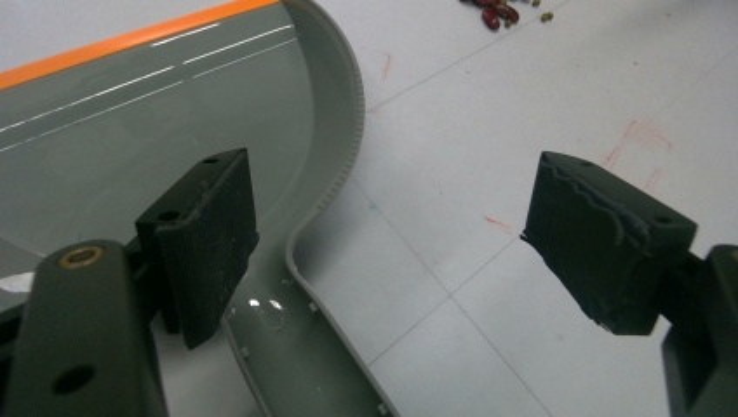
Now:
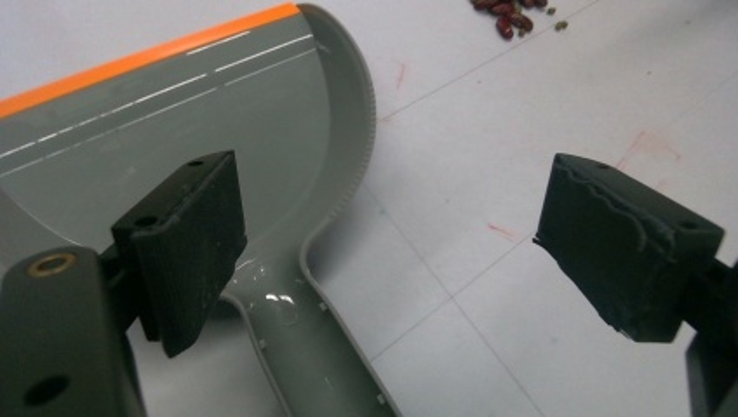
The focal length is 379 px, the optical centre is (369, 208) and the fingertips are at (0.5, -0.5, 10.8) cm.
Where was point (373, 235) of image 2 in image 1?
[364, 231]
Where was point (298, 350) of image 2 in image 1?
[287, 356]
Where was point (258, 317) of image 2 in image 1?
[239, 323]
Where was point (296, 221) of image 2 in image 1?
[280, 218]
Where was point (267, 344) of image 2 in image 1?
[249, 353]
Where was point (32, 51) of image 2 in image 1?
out of view
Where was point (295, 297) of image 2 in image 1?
[281, 299]
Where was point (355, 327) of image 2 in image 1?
[349, 330]
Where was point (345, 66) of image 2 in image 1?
[328, 57]
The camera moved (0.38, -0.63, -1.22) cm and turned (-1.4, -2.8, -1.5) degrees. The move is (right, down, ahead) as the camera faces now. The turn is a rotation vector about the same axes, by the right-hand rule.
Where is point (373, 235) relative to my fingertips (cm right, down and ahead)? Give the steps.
Match in image 1: (364, 231)
Lens distortion: small
Without the rotation = (364, 231) rotated by (1.4, 2.8, 1.5) degrees = (382, 222)
Shift in y = 222 - 235 = -13 px
Pixels from centre = 222 - 208 = 14 px
Depth = (focal length * move down - pixels from centre * move ahead) / shift = (379 * (-0.63) - 14 * (-1.22)) / (-13) = (-238.77 - (-17.08)) / (-13) = -221.69 / (-13) = 17.1 cm
Right of the camera = (x - centre x) * depth / focal length = (373 - 369) * 17.1 / 379 = 0.2 cm
Down from the camera = (y - centre y) * depth / focal length = (235 - 208) * 17.1 / 379 = 1.2 cm
Offset = (right, down, depth) - fingertips = (0.2, 1.2, 17.1) - (0.5, -0.5, 10.8) = (-0.3, 1.7, 6.3) cm
Between the fingers? no
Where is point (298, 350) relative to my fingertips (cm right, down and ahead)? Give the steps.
Match in image 1: (287, 356)
Lens distortion: small
Without the rotation = (287, 356) rotated by (1.4, 2.8, 1.5) degrees = (303, 342)
Shift in y = 342 - 350 = -8 px, too small to triangulate
Depth ≈ 12.5 cm
Right of the camera = (x - centre x) * depth / focal length = (298 - 369) * 12.5 / 379 = -2.3 cm
Down from the camera = (y - centre y) * depth / focal length = (350 - 208) * 12.5 / 379 = 4.7 cm
Offset = (right, down, depth) - fingertips = (-2.3, 4.7, 12.5) - (0.5, -0.5, 10.8) = (-2.8, 5.2, 1.7) cm
Between the fingers? no
